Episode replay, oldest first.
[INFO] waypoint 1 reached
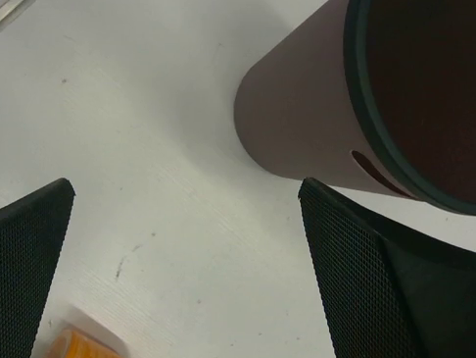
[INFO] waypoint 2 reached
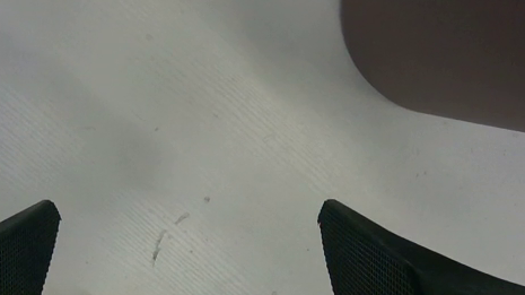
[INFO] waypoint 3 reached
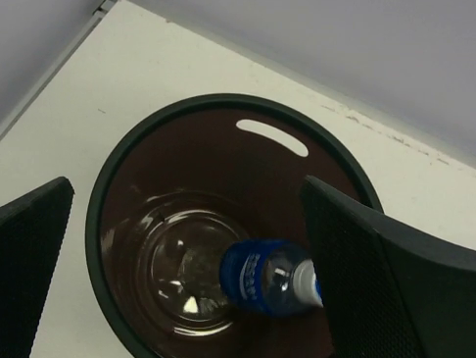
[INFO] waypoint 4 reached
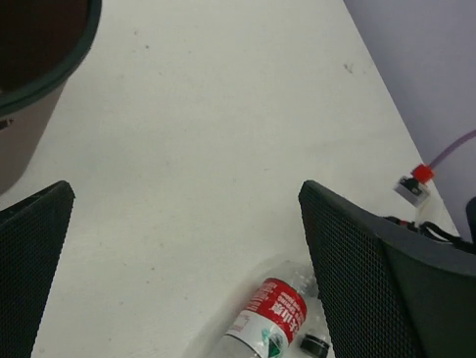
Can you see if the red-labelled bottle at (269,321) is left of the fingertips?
No
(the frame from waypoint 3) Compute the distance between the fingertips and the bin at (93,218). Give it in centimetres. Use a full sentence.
The gap from the gripper tips to the bin at (93,218) is around 10.5 centimeters.
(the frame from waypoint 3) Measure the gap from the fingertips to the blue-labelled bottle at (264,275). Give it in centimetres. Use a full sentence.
Measured at the fingertips, my distance to the blue-labelled bottle at (264,275) is 17.0 centimeters.
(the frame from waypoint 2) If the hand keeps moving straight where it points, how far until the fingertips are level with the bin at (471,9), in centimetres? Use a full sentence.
The approach depth from the fingertips to the bin at (471,9) is about 8.3 centimeters.
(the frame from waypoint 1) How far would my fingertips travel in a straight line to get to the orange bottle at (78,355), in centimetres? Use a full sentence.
From the fingertips, the distance to the orange bottle at (78,355) comes to 27.8 centimeters.
